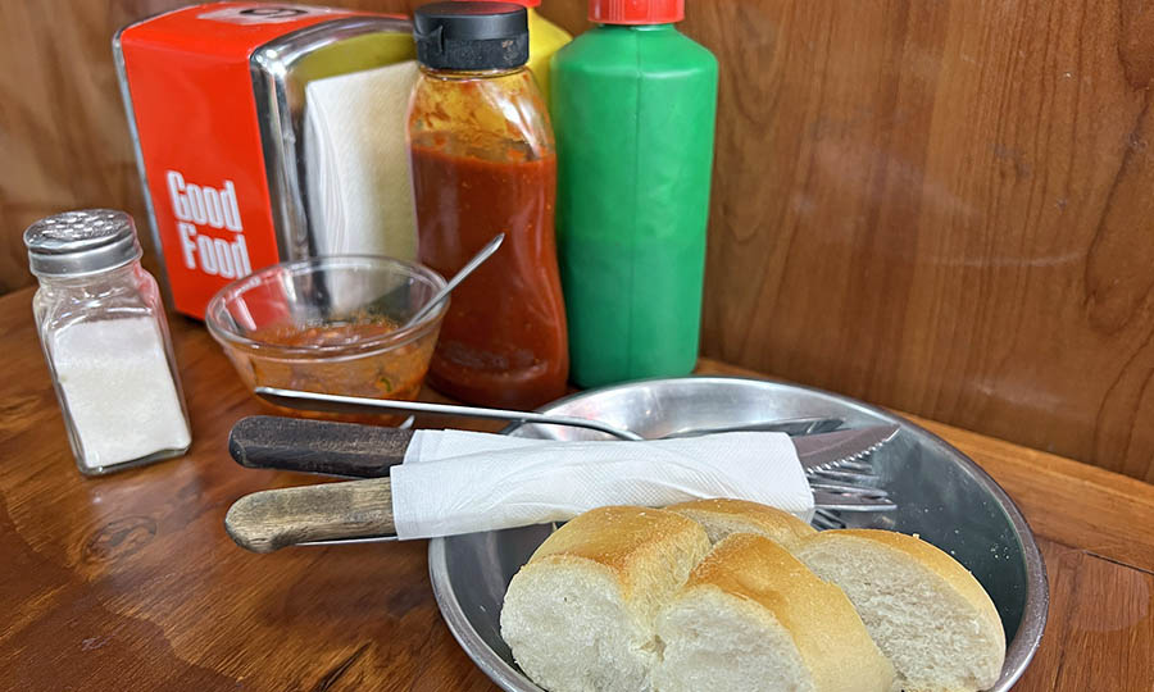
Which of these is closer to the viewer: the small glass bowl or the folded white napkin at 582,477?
the folded white napkin
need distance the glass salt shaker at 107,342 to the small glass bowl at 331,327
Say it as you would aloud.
four inches
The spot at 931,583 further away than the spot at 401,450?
no
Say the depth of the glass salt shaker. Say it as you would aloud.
seventeen inches
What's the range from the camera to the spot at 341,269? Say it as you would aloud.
twenty inches
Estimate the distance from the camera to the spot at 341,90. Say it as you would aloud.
nineteen inches
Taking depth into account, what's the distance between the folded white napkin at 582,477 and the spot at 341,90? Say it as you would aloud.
eight inches
